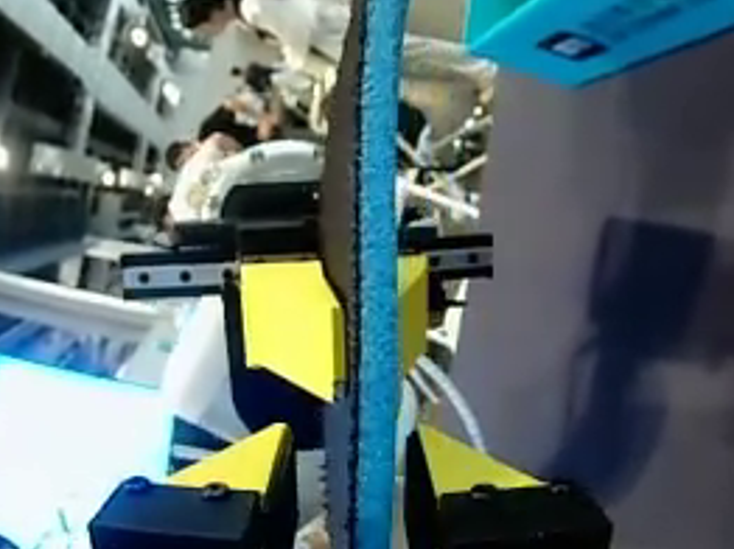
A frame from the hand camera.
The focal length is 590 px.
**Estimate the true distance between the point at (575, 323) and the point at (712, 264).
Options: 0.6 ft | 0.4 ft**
0.6 ft

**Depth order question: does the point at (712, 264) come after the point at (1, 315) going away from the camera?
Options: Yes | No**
No

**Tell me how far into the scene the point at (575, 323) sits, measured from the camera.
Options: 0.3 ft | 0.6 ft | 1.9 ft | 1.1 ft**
1.9 ft

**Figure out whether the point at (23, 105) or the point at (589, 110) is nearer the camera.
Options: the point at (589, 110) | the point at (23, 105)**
the point at (589, 110)

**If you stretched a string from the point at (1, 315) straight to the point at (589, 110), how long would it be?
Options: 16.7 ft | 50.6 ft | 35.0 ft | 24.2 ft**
24.2 ft

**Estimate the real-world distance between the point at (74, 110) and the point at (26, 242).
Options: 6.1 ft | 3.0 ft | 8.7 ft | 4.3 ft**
6.1 ft

